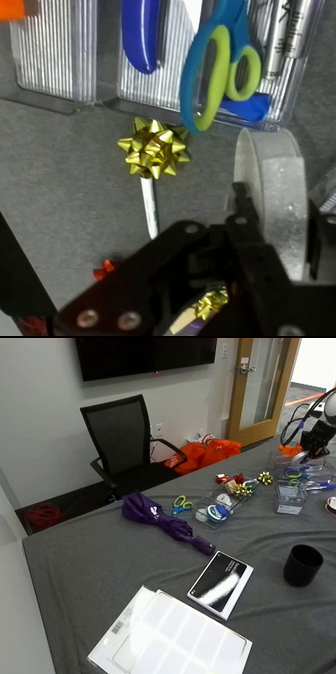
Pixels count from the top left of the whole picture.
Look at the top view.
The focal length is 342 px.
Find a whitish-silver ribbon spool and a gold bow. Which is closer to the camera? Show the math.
Whitish-silver ribbon spool: at (281, 186), depth ≈ 14.2 cm
Gold bow: at (154, 148), depth ≈ 34.2 cm
Comparison: 14.2 < 34.2
Closer to the camera: whitish-silver ribbon spool
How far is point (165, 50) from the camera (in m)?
0.280
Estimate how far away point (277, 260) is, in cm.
9.7
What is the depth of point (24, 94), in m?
0.286
